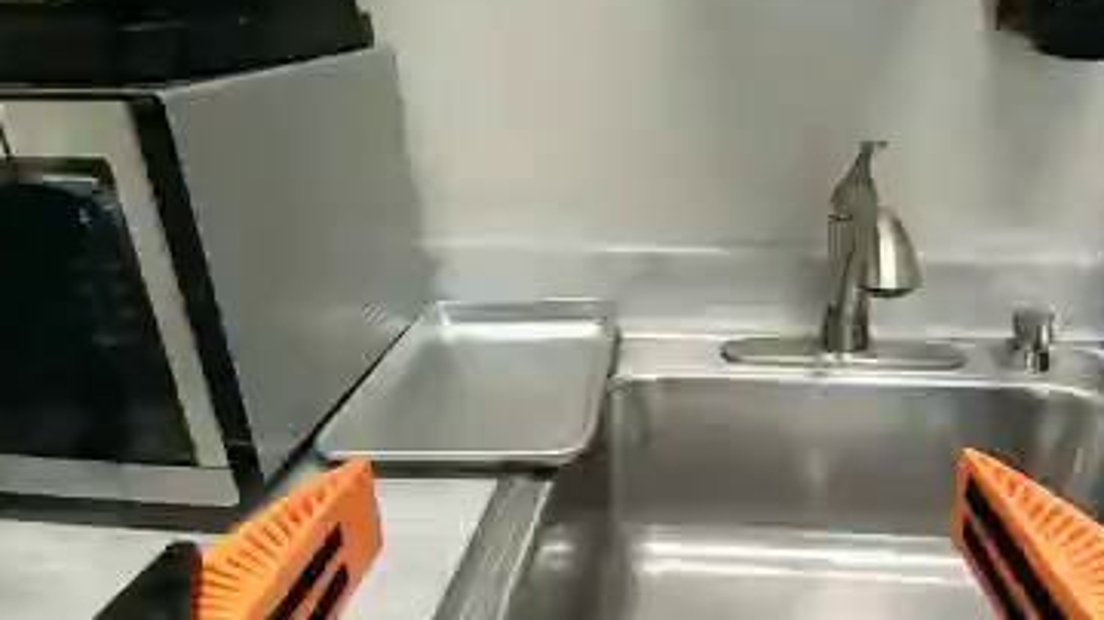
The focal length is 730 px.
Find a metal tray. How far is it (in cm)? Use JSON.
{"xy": [492, 385], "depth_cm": 76.3}
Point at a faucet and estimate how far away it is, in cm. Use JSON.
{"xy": [872, 259], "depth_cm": 55.7}
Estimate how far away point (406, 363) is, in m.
0.772
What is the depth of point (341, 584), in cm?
16.7
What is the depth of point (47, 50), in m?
0.466
